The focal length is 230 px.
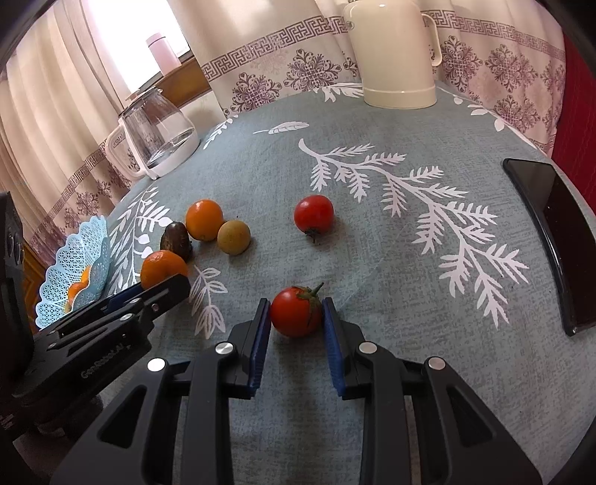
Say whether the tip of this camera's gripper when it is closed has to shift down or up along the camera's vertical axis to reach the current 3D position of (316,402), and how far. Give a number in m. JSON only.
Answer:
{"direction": "down", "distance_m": 0.041}

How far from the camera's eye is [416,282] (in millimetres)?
117

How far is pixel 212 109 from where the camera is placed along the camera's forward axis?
1.812 ft

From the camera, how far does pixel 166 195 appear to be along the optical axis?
32.5cm

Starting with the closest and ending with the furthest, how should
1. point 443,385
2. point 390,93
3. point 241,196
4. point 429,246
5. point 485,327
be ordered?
point 443,385, point 485,327, point 429,246, point 241,196, point 390,93

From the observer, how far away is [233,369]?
0.225 feet

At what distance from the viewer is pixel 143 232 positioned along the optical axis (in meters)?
0.279

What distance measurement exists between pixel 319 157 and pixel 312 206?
3.96 inches

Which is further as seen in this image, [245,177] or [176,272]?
[245,177]

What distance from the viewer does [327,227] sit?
6.20 inches

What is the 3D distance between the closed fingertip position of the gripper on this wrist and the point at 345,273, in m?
0.036

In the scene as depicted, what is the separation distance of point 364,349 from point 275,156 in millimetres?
244

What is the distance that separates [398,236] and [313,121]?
0.244 meters

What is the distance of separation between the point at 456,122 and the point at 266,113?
35.6 cm

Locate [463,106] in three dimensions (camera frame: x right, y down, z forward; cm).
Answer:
(24.7, -20.4, 22.1)

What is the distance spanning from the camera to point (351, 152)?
0.712 ft

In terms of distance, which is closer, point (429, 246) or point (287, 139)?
point (429, 246)

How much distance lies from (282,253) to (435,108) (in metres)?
0.299

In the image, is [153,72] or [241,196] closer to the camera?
[241,196]

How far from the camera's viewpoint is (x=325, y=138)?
0.252 m

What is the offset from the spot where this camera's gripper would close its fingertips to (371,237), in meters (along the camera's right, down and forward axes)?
(0.049, -0.042, 0.018)

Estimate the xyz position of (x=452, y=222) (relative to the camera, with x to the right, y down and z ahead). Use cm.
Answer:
(10.8, -1.6, 13.0)

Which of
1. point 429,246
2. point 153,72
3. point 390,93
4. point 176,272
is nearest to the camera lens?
point 429,246

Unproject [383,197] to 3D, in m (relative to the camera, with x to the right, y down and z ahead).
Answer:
(0.066, -0.037, 0.164)

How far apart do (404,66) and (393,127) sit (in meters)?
0.113

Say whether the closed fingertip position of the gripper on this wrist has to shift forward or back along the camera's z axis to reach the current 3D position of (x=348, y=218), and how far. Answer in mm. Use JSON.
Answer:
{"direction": "forward", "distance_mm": 36}

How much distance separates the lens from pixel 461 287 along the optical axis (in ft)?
0.342
